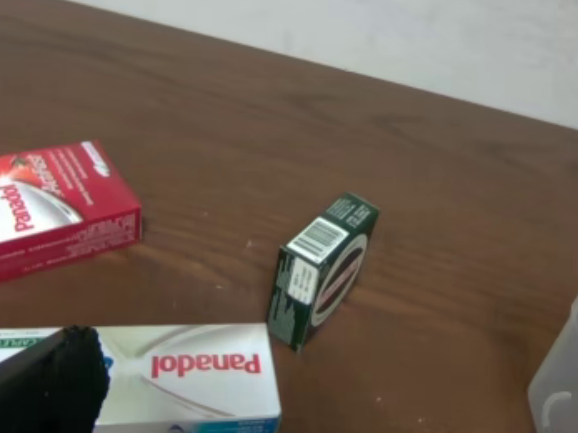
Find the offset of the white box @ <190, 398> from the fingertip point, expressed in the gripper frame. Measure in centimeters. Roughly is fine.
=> left by 7, down by 12 and forward by 9
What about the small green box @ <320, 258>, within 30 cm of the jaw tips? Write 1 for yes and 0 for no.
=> 1
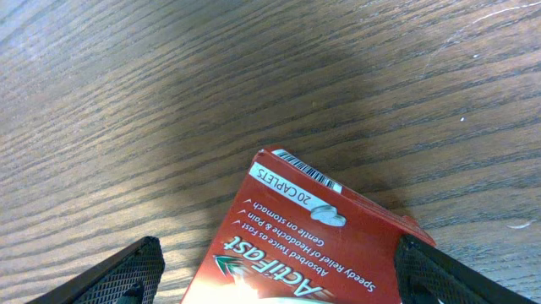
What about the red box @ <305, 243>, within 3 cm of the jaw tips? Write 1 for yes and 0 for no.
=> 1
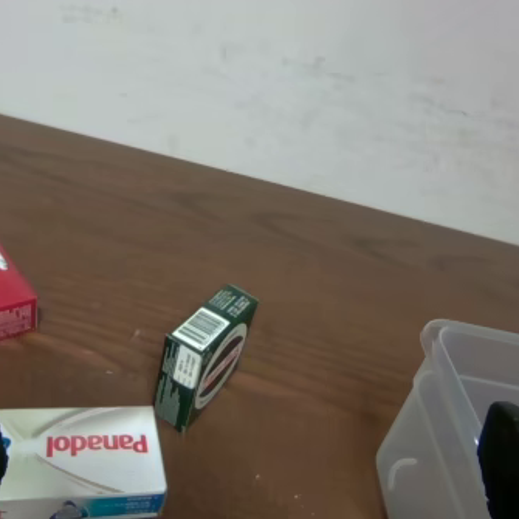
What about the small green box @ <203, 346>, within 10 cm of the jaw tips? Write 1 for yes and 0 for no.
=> 0
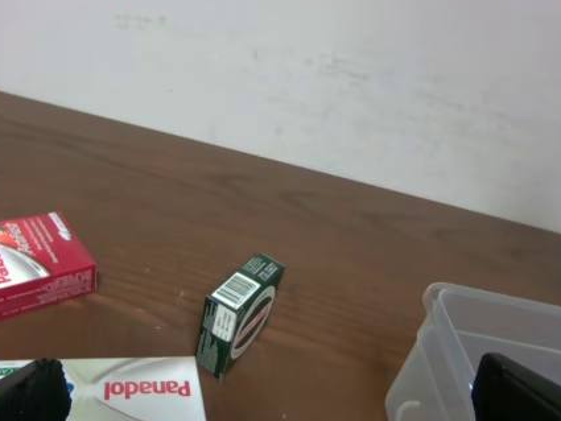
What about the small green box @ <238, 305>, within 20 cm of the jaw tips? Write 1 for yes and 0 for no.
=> 1
